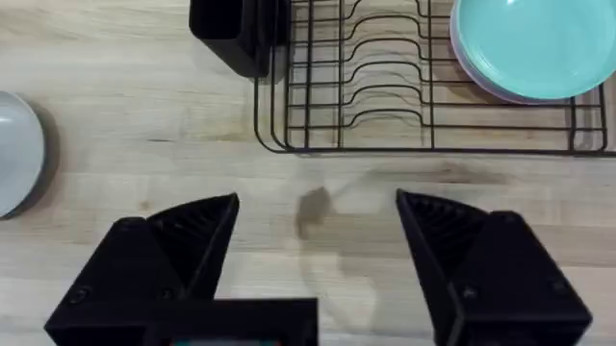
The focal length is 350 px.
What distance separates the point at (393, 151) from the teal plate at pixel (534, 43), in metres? 0.191 metres
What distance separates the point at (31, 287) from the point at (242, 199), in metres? 0.295 metres
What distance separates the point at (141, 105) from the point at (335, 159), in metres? 0.265 metres
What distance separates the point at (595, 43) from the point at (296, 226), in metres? 0.380 metres
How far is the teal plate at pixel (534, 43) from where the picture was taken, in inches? 15.1 inches
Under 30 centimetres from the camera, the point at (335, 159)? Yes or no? No
